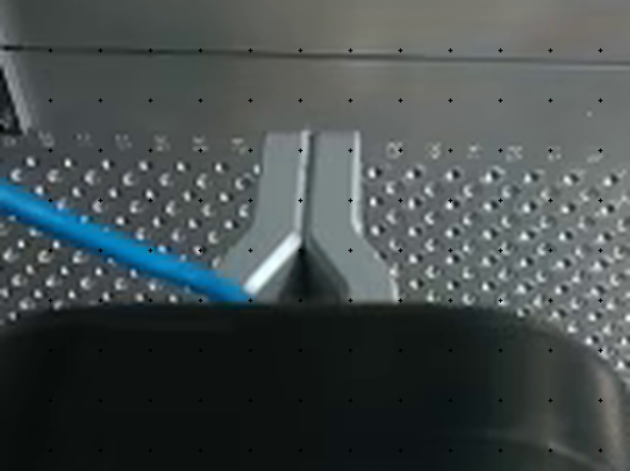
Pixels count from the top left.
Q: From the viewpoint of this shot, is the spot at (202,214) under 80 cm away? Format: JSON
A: {"estimate": true}
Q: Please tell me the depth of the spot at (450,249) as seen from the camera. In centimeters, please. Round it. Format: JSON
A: {"estimate_cm": 63}
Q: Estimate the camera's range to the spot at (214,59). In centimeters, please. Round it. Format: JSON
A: {"estimate_cm": 56}
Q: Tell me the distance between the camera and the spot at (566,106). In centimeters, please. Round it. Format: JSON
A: {"estimate_cm": 55}
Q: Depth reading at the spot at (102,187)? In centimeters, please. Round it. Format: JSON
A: {"estimate_cm": 63}
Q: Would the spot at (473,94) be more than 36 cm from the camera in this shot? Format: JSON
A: {"estimate": true}
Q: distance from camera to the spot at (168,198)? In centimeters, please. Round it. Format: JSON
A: {"estimate_cm": 63}
